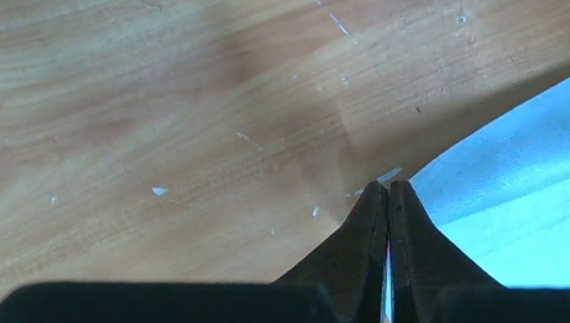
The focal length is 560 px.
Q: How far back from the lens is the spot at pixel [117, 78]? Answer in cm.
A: Approximately 16.2 centimetres
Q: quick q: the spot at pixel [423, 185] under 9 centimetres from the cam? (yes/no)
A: No
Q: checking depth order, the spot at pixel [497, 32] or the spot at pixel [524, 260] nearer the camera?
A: The spot at pixel [497, 32]
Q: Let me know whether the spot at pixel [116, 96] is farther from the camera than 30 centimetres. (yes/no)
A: No
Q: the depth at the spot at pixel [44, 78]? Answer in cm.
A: Approximately 16.2 centimetres
